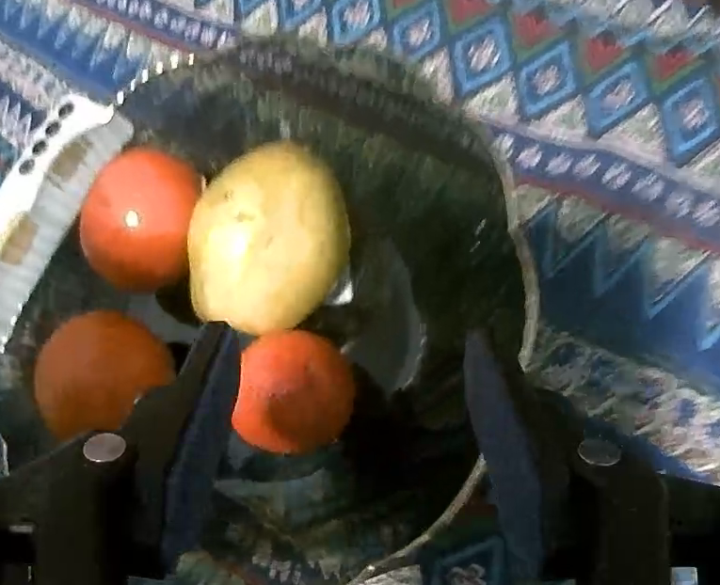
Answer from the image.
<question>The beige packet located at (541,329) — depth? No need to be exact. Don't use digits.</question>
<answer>beige packet not visible</answer>
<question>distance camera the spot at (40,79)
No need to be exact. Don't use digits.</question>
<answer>thirteen inches</answer>
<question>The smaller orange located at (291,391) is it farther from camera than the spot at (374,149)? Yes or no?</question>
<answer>no</answer>
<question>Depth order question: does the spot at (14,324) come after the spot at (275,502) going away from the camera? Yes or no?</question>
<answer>yes</answer>
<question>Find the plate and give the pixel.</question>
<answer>(422,167)</answer>
